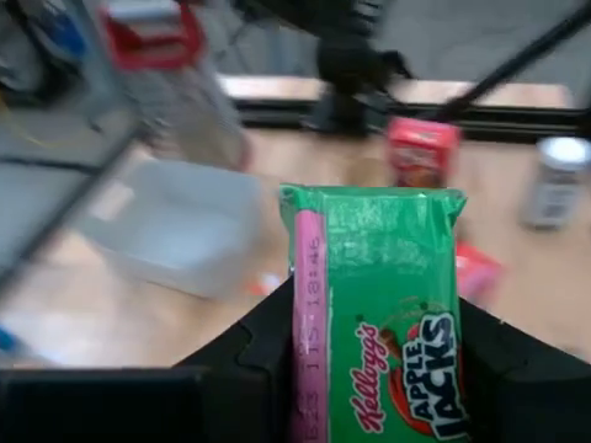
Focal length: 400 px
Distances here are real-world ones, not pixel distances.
How far is the point at [309, 219] from the point at [445, 176]? Answer: It comes to 0.406m.
How far is the point at [565, 295] from the point at [171, 122]? Answer: They're about 0.536m apart.
Estimate the distance that separates the point at [430, 214] and the point at [379, 74]. Answer: Estimated: 0.597m.
How far into the scene is the point at [458, 102], counting from the camera? Answer: About 0.569m from the camera.
I want to know how far the point at [379, 74] is from the camera. Answer: Estimated at 0.618m.
How far off is the point at [565, 295] from whoever took this picture? Answer: 0.404m.
